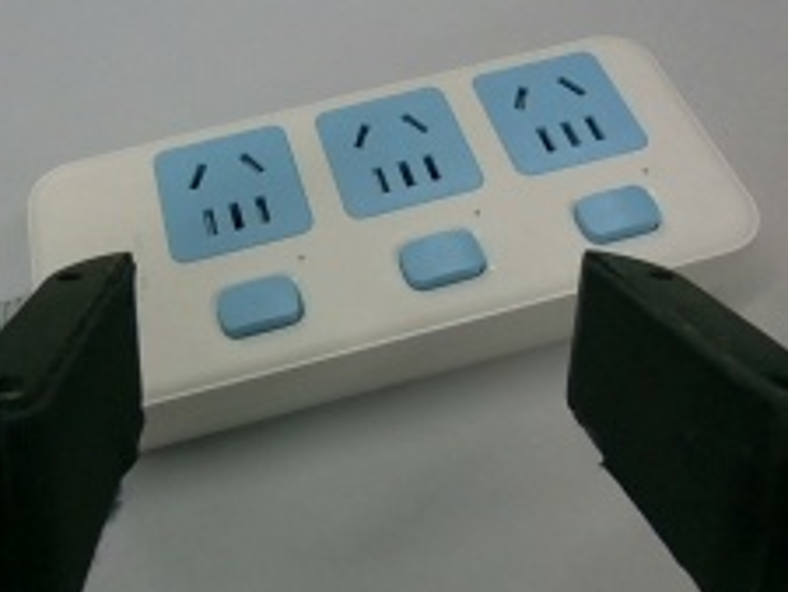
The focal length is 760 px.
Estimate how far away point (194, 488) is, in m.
0.178
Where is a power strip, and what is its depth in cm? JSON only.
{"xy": [355, 232], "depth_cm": 17.6}
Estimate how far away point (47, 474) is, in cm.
7.0
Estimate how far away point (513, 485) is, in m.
0.173
